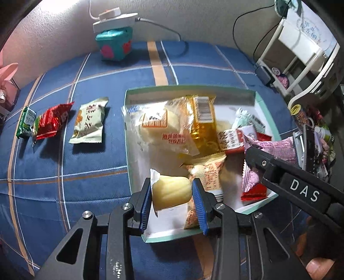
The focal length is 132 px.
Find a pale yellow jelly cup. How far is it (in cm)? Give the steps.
Position in the image: (171, 190)
Endpoints: (165, 175), (176, 206)
Span in the image = sqrt((176 - 165)^2 + (206 - 175)^2) = 33 px
Actual span ≈ 2.9 cm
Distance = focal length * actual span / span in the image = 132 * 2.9 / 33 = 11.6 cm
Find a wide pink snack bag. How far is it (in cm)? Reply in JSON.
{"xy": [277, 146], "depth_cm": 11.1}
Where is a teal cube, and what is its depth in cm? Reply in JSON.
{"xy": [114, 44], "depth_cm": 21.9}
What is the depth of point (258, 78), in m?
0.329
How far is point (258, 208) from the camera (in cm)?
15.6
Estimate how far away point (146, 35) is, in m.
0.303
